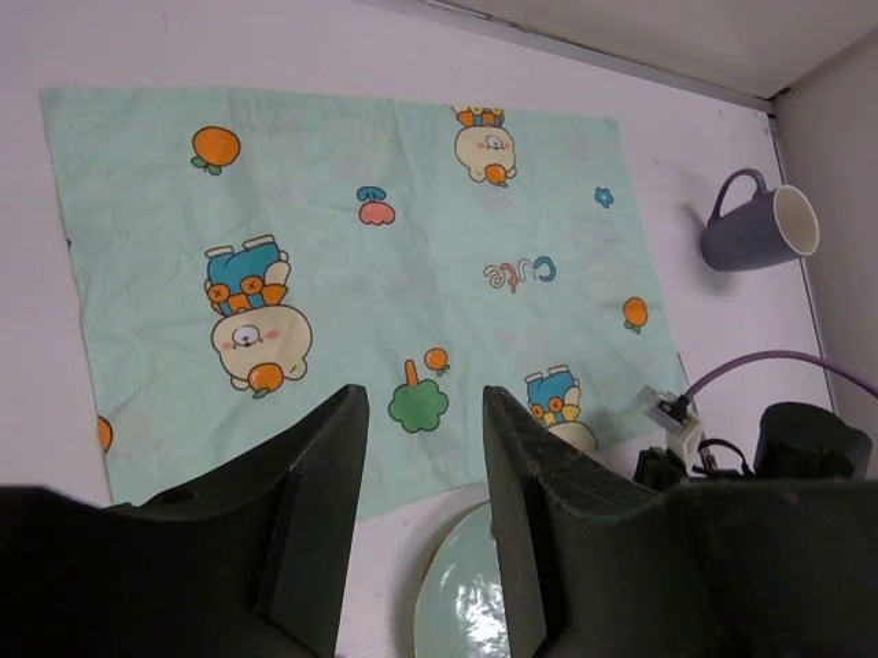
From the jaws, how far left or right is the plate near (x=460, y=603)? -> right: 2.0 cm
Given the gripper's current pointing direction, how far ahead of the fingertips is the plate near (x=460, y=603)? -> 2.4 cm
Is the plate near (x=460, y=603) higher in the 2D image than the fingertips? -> no
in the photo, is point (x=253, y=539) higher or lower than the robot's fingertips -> lower
